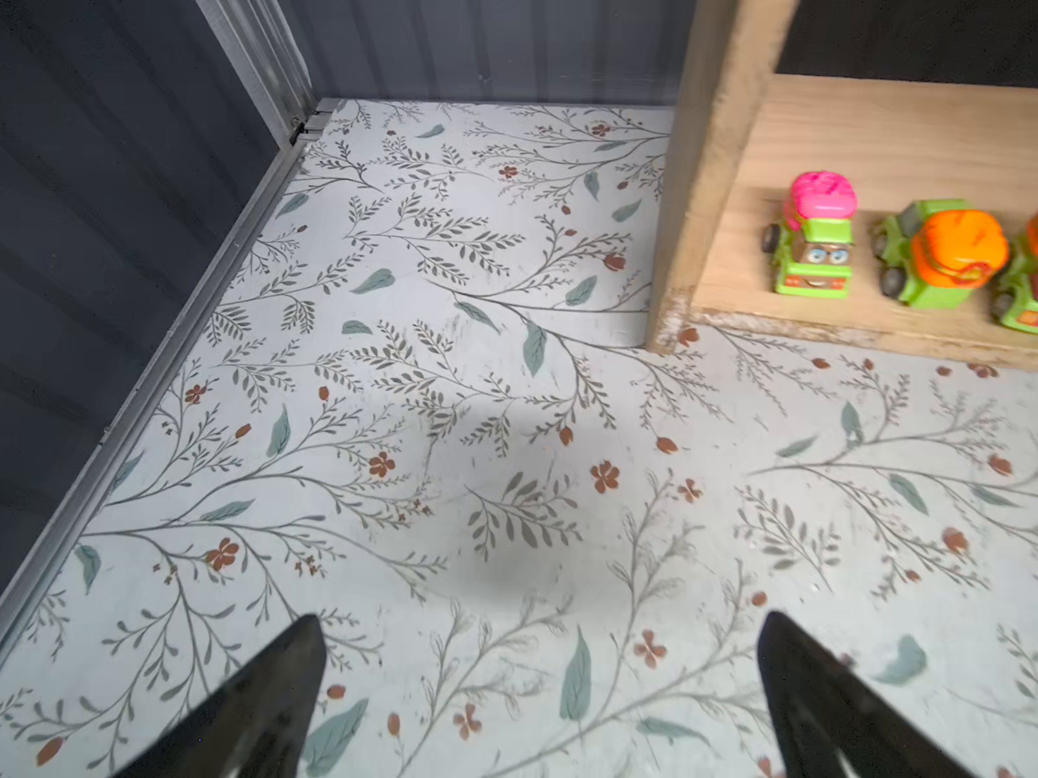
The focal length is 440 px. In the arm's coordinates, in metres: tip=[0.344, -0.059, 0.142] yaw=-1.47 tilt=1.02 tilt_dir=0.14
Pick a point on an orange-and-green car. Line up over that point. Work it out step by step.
Orange-and-green car: at (939, 247)
Going straight down, the gripper lands at: (554, 661)
Error right in the picture ≈ 0.163 m
Error up in the picture ≈ 0.131 m
Picture right, in the arm's axes = (cos(yaw), sin(yaw)) = (cos(-1.47), sin(-1.47)) = (0.101, -0.995)
Picture up, in the arm's axes = (-sin(yaw), cos(yaw)) = (0.995, 0.101)
Move = error right × picture right + error up × picture up = 0.163 × (0.101, -0.995) + 0.131 × (0.995, 0.101) = (0.147, -0.149) m
Target = tip + move = (0.344, -0.059) + (0.147, -0.149) = (0.491, -0.208) m
Length of the move = √(0.147² + (-0.149)²) = 0.209 m
Lined up already (within 0.02 m)? 0.209 ≥ 0.02, so no
